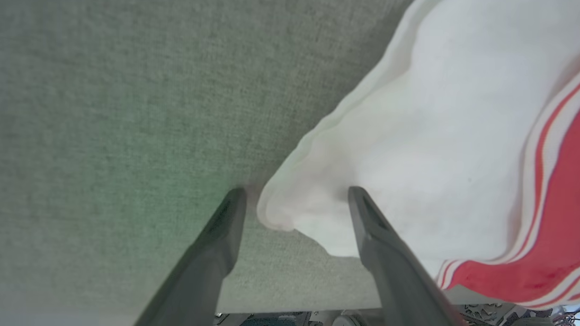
Q: what depth is pixel <469, 134> at
I need it in inches. Roughly is fine. Spell it out.
A: Four inches
Q: What's the distance from my viewpoint to pixel <41, 259>? I need it in inches. Roughly is fine. Spell it out.
A: Four inches
Q: Depth ordering question: pixel <159, 251> in front of pixel <52, 121> relative to the camera? Return a boolean.
A: False
Q: what depth is pixel <326, 194> at
I need it in inches. Roughly is fine. Spell it out.
A: Four inches
Q: which of pixel <143, 134> and pixel <33, 292> does the camera see from farther away
A: Pixel <33, 292>
Q: Please give distance of pixel <33, 292> from pixel <52, 121>. I need it in inches. Roughly is fine. Spell it out.
A: Four inches
